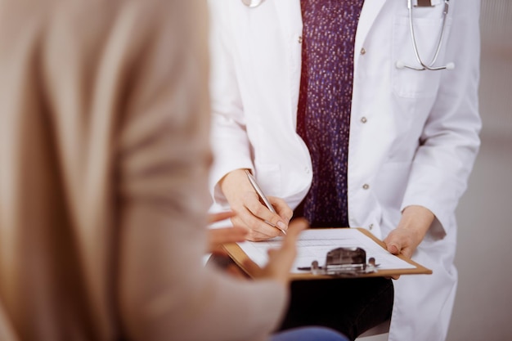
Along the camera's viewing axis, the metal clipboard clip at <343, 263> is 98 cm out.
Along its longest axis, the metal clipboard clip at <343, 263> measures 9 cm.
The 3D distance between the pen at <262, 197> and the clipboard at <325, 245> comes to 14 cm.
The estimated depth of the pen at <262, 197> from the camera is 120 cm.
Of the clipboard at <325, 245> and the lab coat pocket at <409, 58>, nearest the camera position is the clipboard.
